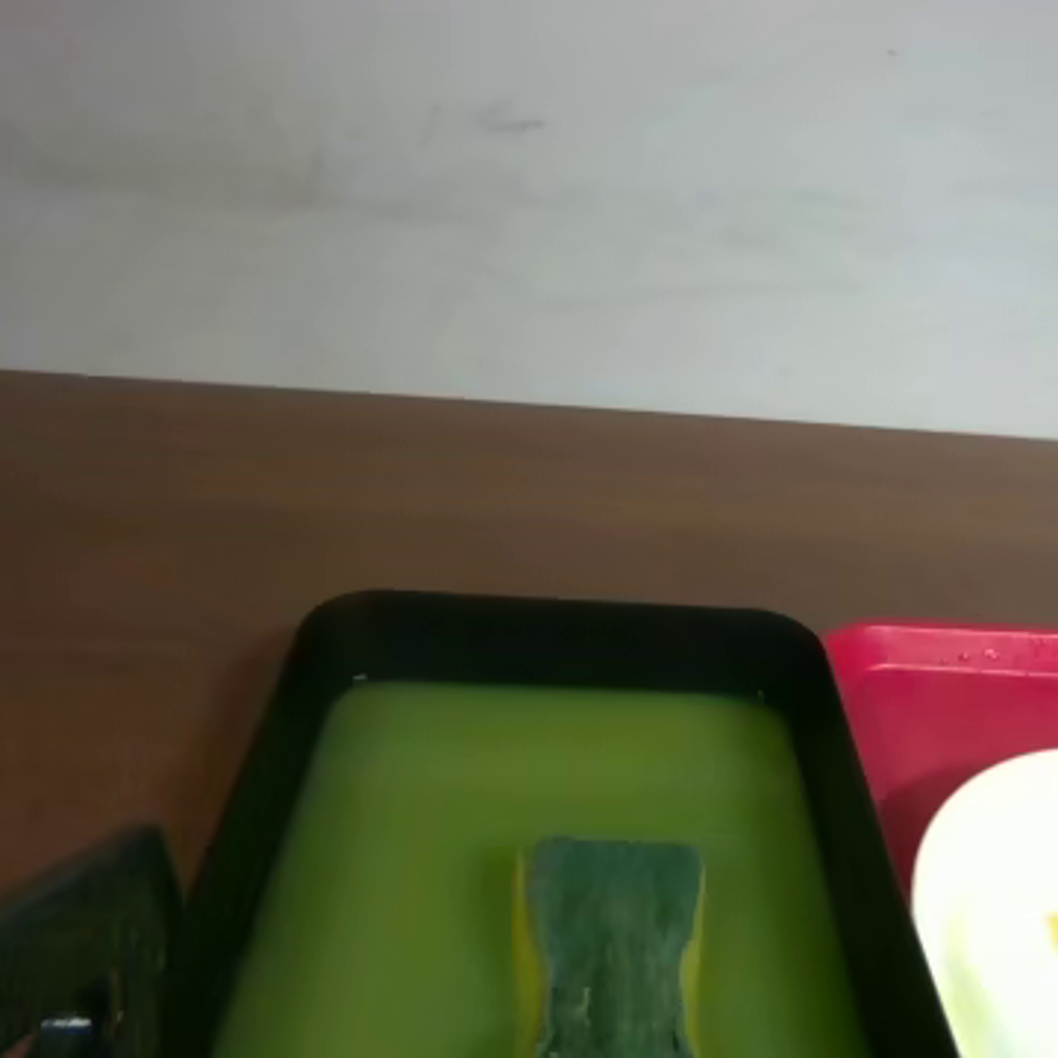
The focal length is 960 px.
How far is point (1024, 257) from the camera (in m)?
0.592
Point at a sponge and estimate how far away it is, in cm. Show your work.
Location: (609, 894)
Edge pixels: (515, 947), (697, 947)
Size in pixels = 697 - 515 = 182 px
True size ≈ 4.8 cm
Depth = focal length * true size / size in pixels = 960 * 4.8 / 182 = 25.3 cm
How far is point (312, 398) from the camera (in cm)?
59.1
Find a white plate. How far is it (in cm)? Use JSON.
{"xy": [1021, 847], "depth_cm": 31.7}
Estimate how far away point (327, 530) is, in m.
0.462
